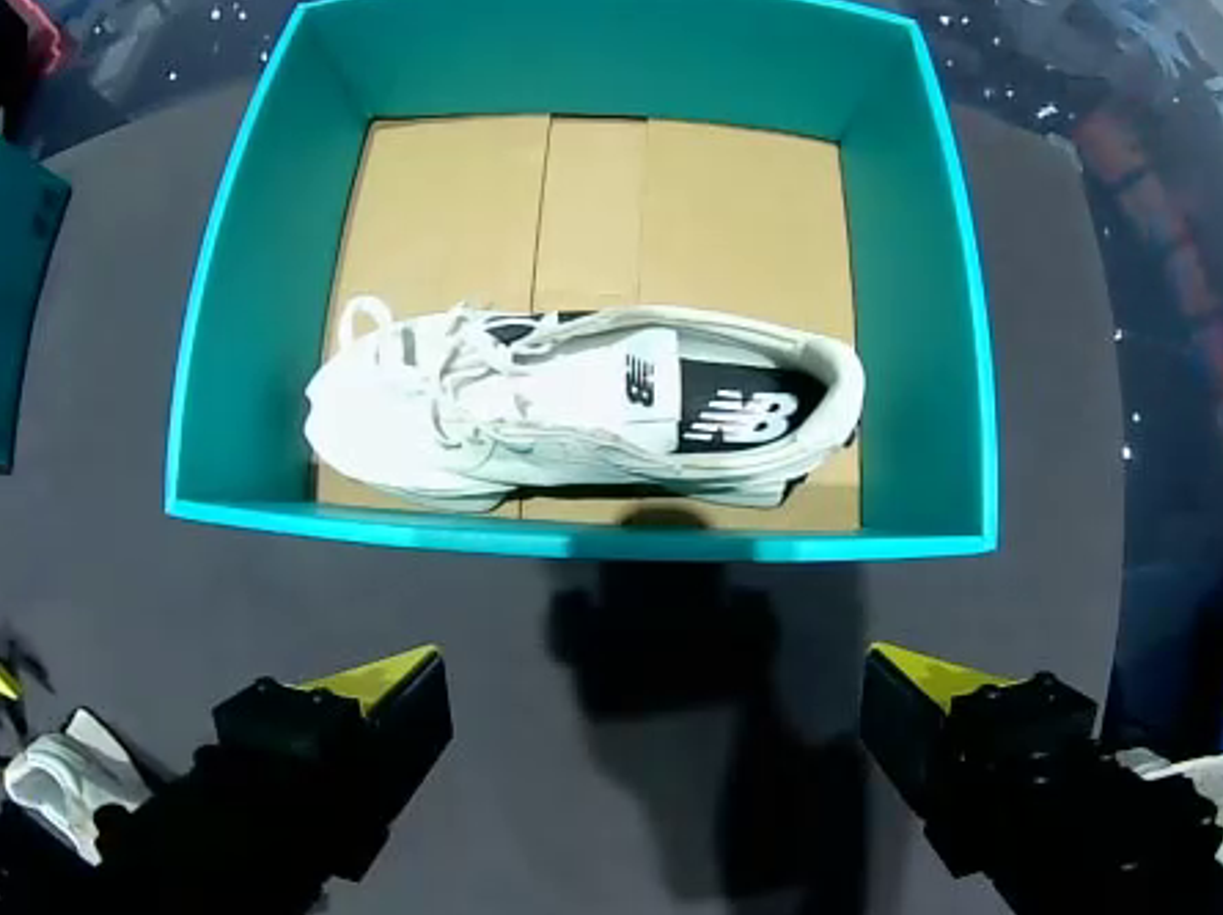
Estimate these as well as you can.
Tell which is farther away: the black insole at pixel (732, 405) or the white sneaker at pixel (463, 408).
The black insole is the farther one.

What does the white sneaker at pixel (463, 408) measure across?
3.0 in, roughly.

